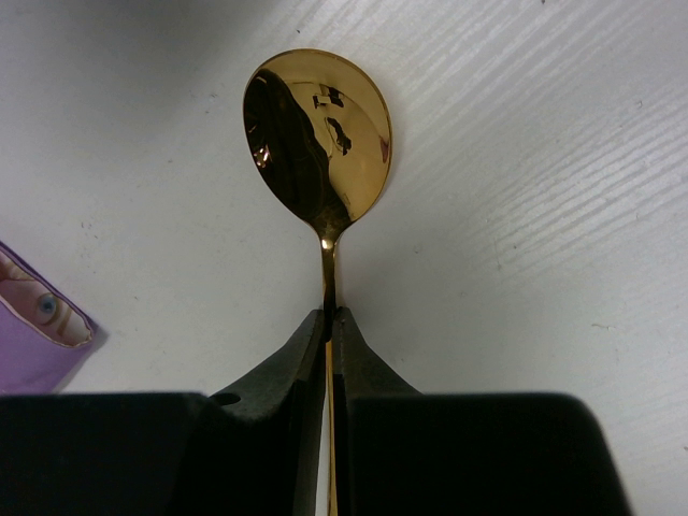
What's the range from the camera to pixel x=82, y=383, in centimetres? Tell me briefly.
From where the picture was taken, pixel x=82, y=383 is about 19 centimetres away.

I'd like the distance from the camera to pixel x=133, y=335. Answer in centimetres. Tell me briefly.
The distance from the camera to pixel x=133, y=335 is 17 centimetres.

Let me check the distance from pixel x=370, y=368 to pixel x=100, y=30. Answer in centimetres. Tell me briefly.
Pixel x=370, y=368 and pixel x=100, y=30 sit about 12 centimetres from each other.

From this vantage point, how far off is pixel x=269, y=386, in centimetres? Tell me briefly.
Seen from the camera, pixel x=269, y=386 lies at a depth of 8 centimetres.

